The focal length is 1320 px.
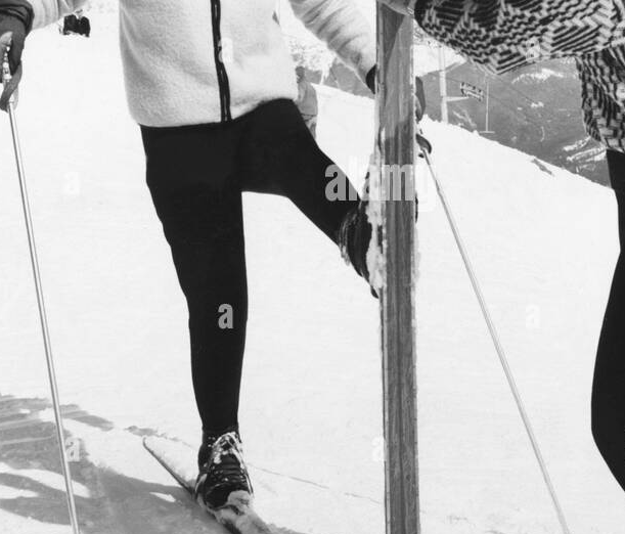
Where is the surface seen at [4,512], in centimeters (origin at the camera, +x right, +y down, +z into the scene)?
(-90, 72, 393)

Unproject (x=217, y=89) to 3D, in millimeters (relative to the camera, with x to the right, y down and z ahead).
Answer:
(-247, -462, 3432)

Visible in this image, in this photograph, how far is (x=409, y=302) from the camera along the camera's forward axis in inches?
125

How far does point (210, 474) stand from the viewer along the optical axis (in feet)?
12.4

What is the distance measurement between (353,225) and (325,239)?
268 inches

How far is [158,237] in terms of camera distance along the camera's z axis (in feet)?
33.7

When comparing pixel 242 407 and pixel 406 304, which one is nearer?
pixel 406 304

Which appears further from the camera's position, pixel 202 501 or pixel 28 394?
pixel 28 394

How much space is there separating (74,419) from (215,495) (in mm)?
1533

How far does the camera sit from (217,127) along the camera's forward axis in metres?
3.49

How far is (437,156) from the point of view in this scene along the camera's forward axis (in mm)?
14770

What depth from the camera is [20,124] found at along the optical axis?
13.8 m

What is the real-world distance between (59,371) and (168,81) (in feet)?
10.3

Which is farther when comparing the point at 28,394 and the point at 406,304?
the point at 28,394

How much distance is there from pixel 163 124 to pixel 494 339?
106 cm

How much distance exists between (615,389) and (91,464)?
231 cm

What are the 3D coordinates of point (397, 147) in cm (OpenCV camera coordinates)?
(20, -28, 306)

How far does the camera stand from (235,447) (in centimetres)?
378

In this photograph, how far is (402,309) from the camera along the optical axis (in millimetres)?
3157

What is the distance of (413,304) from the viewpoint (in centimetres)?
321

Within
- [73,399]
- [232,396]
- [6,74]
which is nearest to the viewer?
[6,74]

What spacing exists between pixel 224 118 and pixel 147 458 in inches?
57.5

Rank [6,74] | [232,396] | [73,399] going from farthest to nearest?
[73,399] → [232,396] → [6,74]
